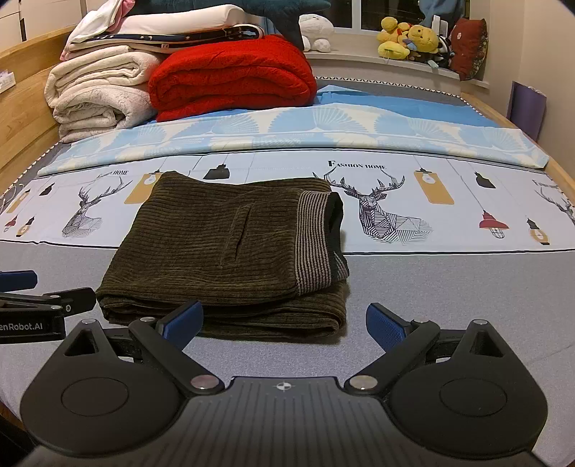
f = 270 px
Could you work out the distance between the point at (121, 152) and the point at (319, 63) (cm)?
98.3cm
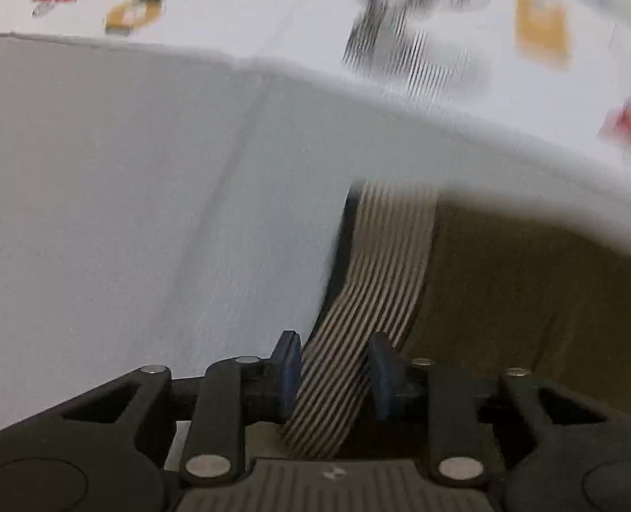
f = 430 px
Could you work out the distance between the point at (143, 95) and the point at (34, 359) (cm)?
20.3cm
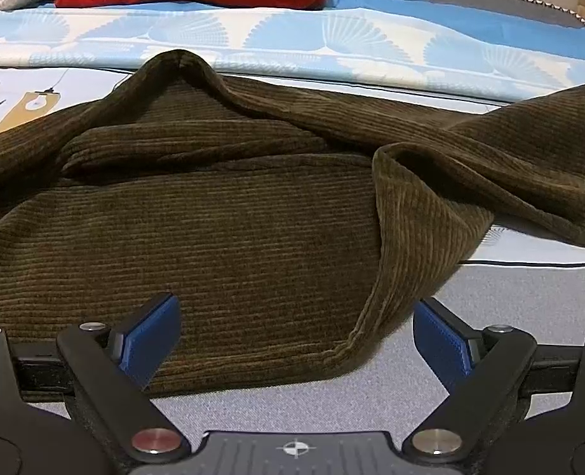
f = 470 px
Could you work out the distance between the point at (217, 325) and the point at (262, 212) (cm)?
12.4cm
